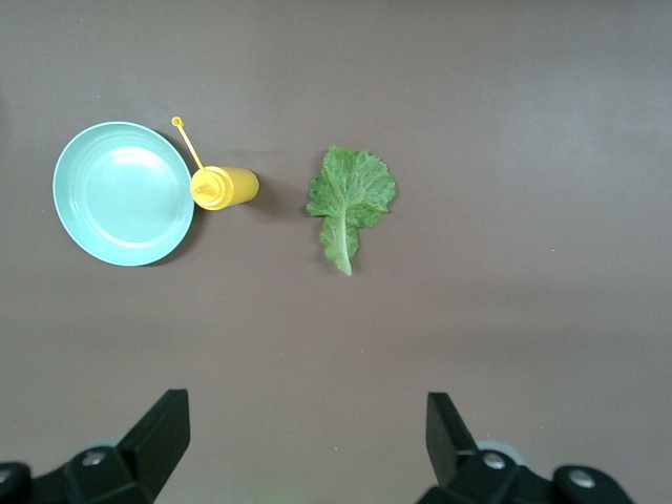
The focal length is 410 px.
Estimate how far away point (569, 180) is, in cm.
56.2
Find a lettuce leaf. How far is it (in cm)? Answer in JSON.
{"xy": [349, 201], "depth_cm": 56.1}
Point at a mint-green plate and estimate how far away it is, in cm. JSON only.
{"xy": [121, 194], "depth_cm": 57.9}
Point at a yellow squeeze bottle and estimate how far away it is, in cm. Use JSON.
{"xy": [227, 187], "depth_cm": 43.8}
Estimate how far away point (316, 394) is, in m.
0.630
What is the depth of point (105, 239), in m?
0.585
